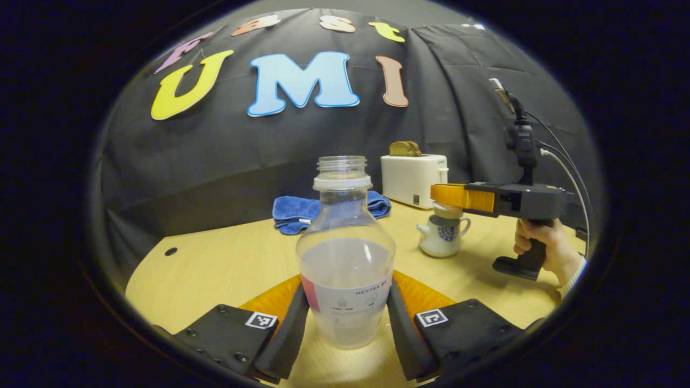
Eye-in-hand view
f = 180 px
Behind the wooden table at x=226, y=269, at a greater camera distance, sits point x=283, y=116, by 190 mm.
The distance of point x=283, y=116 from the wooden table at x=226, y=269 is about 533 mm.
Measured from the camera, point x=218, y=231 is 482 mm away.
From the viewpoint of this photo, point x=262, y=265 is 322 mm away.
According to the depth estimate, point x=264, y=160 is 507 mm from the camera.
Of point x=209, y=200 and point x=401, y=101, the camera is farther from point x=401, y=101.
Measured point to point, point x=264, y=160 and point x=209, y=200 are 263 mm apart.
